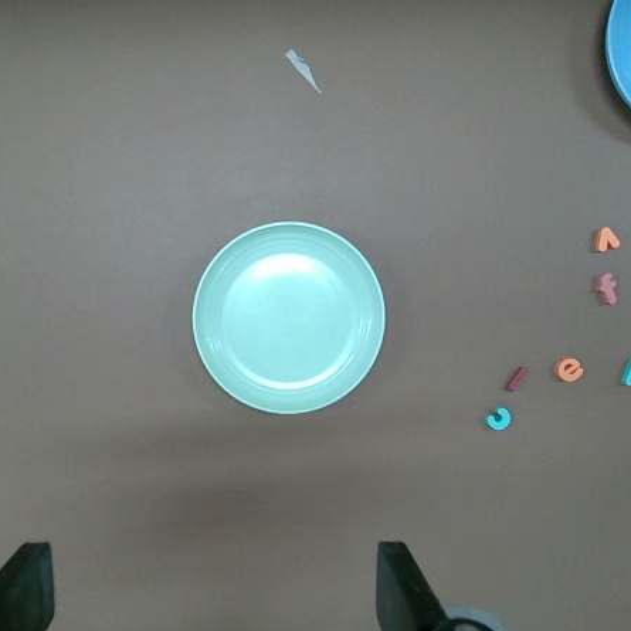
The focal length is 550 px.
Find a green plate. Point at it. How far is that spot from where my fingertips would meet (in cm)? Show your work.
Where the fingertips would meet: at (216, 554), depth ≈ 16.4 cm
Green plate: at (289, 308), depth ≈ 58.3 cm
Ahead = object depth - fingertip depth = 58.3 - 16.4 = 41.9 cm
Right of the fingertips ≈ 5.1 cm
Down from the fingertips ≈ -10.2 cm
Total distance = √(ahead² + right² + down²) = √(41.9² + 5.1² + (-10.2)²) = 43.4 cm
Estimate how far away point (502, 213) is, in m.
0.58
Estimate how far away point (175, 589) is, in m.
0.62
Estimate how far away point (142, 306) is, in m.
0.59
